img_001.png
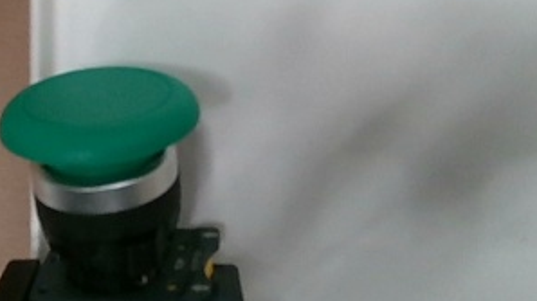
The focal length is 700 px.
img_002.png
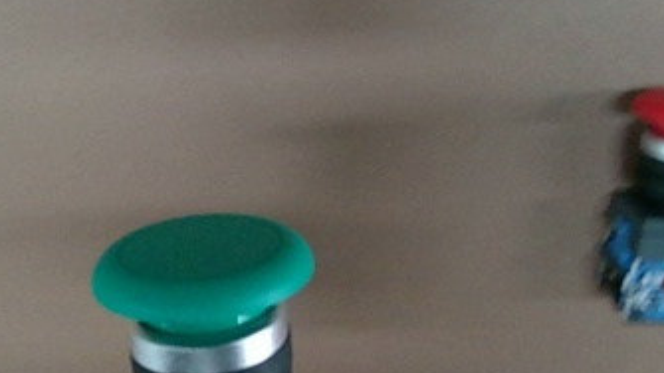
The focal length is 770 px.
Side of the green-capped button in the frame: left.
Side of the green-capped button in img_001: left.
